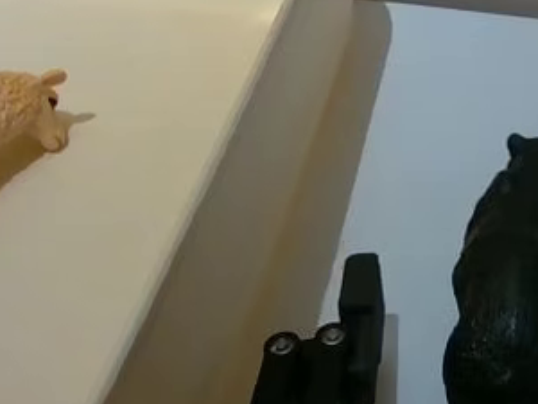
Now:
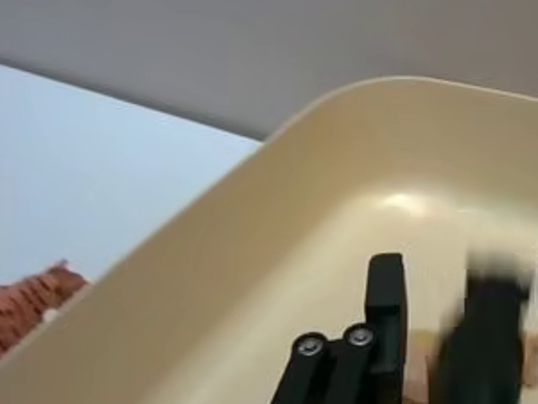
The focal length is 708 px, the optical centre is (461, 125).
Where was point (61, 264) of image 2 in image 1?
out of view
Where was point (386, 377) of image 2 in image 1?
on the gripper
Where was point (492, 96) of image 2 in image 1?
out of view
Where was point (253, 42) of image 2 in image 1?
out of view
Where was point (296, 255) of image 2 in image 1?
out of view
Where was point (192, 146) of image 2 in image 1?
out of view
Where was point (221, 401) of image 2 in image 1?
out of view
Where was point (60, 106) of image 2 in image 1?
out of view
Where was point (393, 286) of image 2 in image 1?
on the gripper
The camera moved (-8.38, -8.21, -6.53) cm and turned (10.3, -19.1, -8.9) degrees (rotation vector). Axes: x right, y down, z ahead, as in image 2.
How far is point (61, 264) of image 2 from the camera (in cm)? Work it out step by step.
In image 1: out of view, so can't triangulate
Estimated depth: about 33.8 cm
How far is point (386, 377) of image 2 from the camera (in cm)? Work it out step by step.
In image 1: it moves with the camera, so can't triangulate
Estimated depth: about 14.3 cm
